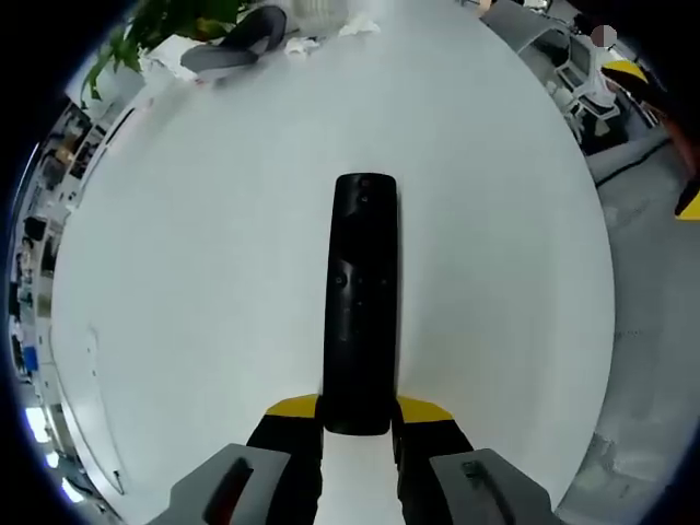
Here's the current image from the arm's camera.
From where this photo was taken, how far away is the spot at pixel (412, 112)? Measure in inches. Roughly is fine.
About 6 in from the camera.
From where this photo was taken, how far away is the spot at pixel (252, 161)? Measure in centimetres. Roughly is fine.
About 15 cm.
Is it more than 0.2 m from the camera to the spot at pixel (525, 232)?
No
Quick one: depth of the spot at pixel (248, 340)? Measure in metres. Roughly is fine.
About 0.13 m.
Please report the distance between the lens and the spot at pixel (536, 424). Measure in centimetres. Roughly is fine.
The camera is 11 cm from the spot at pixel (536, 424).
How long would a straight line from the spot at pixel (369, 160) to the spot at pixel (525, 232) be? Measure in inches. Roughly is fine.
roughly 5 in
